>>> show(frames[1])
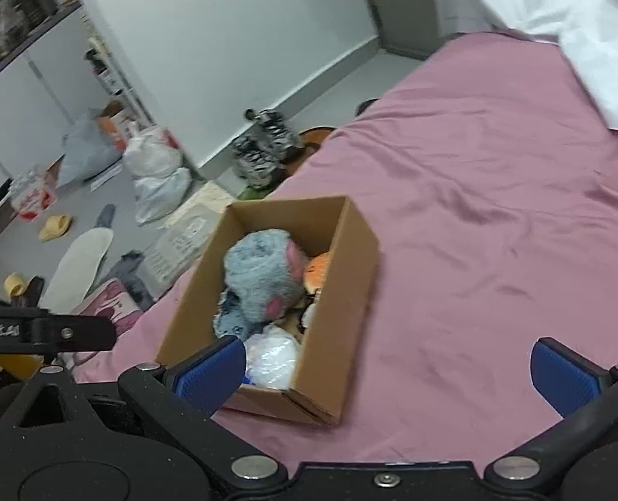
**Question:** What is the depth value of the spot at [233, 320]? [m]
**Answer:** ~0.45 m

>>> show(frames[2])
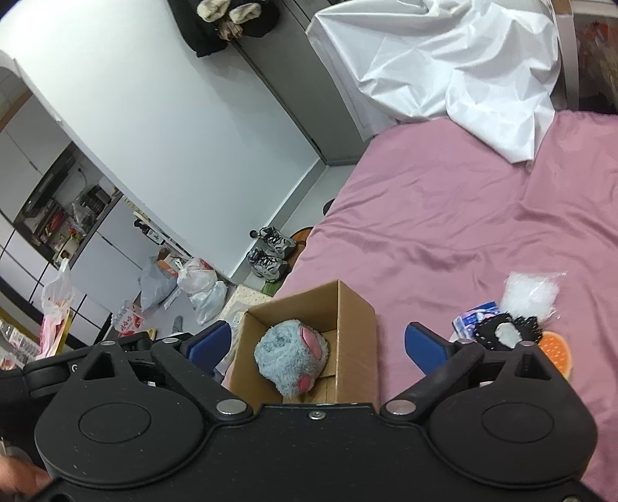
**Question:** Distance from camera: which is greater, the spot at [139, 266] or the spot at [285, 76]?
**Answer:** the spot at [139, 266]

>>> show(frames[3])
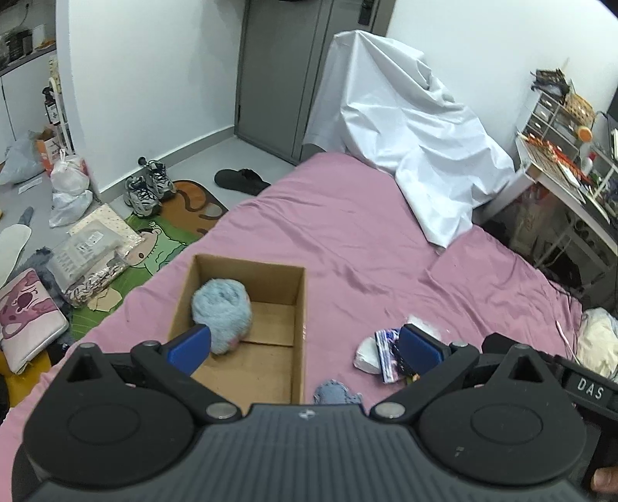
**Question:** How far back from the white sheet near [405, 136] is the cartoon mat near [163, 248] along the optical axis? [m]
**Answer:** ~0.25 m

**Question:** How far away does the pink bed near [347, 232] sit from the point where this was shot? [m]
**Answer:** ~0.55 m

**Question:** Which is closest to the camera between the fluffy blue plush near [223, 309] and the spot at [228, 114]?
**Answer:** the fluffy blue plush near [223, 309]

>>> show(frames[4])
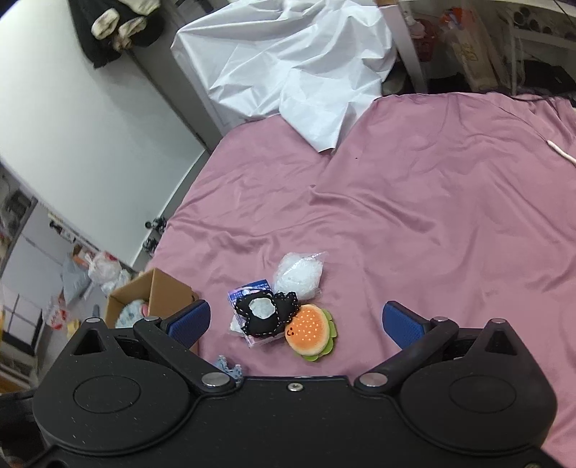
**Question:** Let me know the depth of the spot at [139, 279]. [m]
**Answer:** ~0.36 m

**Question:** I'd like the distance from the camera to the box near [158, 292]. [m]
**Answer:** ~0.33 m

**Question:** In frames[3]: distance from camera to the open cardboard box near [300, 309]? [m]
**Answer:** ~0.35 m

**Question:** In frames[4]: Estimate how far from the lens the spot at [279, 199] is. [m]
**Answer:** ~0.44 m

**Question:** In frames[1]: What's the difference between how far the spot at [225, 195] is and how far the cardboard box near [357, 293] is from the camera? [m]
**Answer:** ~1.02 m

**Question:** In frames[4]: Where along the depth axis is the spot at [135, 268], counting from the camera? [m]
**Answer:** ~1.32 m

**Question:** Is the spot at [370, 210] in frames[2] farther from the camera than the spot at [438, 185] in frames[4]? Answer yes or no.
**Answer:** yes

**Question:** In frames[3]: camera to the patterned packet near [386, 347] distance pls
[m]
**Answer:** ~0.35 m

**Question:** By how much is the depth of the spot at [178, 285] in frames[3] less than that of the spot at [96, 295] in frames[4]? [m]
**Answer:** 1.06 m

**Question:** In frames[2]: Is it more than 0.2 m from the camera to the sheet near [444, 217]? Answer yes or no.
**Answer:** yes

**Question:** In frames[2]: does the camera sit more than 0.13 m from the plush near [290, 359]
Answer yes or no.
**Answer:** yes

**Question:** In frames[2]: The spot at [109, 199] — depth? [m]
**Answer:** ~2.00 m

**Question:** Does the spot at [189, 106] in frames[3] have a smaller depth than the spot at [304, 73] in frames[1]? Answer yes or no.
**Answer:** yes

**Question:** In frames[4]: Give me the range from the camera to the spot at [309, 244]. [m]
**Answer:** ~0.36 m

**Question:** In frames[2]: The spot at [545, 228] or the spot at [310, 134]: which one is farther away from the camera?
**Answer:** the spot at [310, 134]

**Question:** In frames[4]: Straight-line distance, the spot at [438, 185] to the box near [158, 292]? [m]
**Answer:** ~0.40 m

